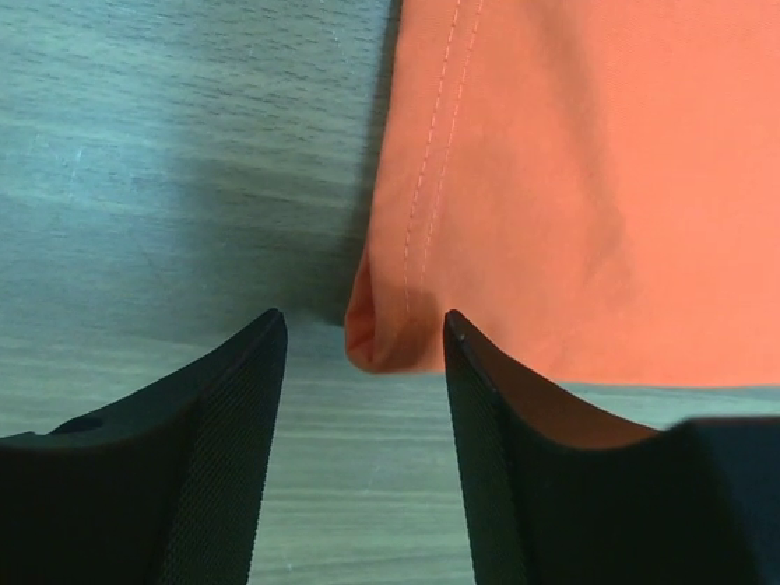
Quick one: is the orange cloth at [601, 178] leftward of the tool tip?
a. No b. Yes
a. No
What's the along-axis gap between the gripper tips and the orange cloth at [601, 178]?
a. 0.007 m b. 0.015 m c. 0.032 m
c. 0.032 m
